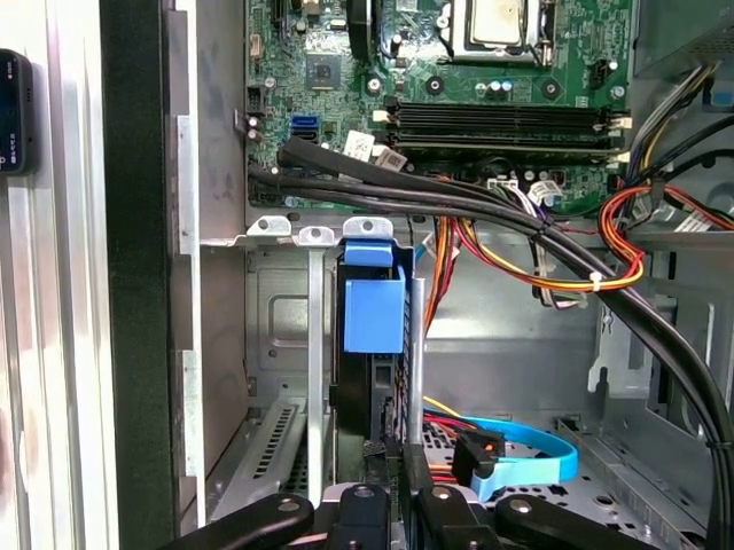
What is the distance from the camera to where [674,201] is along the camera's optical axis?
0.28 m

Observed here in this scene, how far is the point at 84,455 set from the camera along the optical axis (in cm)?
32.9

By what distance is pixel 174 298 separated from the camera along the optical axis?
0.15 m

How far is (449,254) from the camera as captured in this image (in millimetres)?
244

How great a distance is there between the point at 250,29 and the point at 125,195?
196 mm

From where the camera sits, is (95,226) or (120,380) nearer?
(120,380)

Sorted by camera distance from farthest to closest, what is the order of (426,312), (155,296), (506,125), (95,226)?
1. (95,226)
2. (506,125)
3. (426,312)
4. (155,296)

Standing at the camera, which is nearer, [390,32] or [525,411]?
[390,32]

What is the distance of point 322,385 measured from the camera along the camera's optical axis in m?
0.17

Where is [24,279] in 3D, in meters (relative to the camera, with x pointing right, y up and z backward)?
(-0.241, 0.001, -0.315)

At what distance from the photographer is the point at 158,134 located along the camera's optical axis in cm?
13.7

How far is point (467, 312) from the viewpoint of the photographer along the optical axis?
1.046 ft

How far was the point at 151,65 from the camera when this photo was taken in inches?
5.33

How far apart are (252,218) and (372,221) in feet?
0.54

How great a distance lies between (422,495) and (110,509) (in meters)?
0.32

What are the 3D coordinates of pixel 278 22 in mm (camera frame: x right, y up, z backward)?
(-56, 163, -283)

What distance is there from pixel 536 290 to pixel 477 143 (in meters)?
0.10

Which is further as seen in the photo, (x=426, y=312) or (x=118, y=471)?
(x=426, y=312)

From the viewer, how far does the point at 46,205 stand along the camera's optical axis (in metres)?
0.31

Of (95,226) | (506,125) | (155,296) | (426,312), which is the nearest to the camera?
(155,296)

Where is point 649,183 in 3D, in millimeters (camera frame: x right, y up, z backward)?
(175, 60, -279)

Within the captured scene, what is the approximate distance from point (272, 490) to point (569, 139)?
0.26 meters
